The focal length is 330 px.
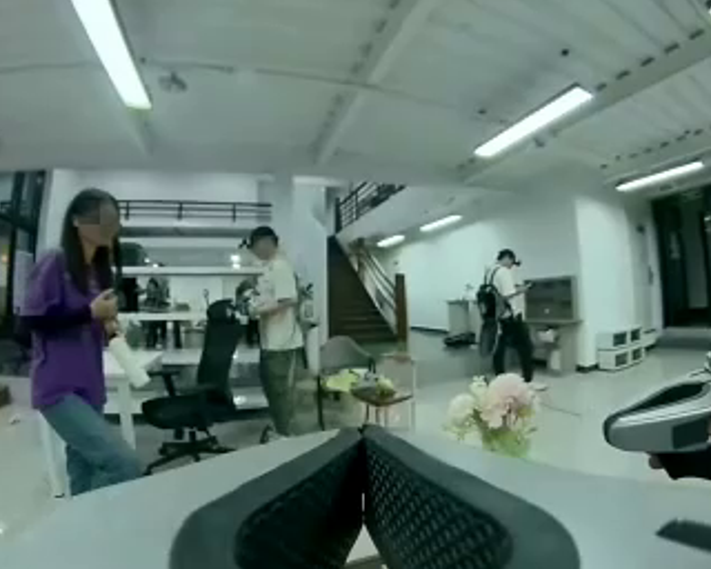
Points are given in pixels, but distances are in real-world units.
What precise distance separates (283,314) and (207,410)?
0.806 metres

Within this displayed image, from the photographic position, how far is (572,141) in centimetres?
338.7

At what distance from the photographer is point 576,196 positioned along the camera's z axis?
3.976 m

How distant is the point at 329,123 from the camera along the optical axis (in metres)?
3.061

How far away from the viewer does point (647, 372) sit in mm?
3392

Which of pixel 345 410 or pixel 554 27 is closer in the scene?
pixel 554 27

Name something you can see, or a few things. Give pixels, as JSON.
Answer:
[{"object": "person", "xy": [81, 341]}]

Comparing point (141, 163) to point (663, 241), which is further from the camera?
point (663, 241)

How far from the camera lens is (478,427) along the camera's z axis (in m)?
0.496

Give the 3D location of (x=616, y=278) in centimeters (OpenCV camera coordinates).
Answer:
(380.9, -3.8, 421.0)

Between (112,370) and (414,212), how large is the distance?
4.733 metres

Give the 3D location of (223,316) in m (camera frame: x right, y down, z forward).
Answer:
(-0.896, 0.226, 2.190)

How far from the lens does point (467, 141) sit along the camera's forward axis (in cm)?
358.8

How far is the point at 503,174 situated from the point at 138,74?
4502mm

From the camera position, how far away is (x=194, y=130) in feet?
10.000

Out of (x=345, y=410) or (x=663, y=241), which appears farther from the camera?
(x=663, y=241)

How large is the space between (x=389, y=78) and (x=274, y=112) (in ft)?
3.744

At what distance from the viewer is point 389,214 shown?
5.405 metres
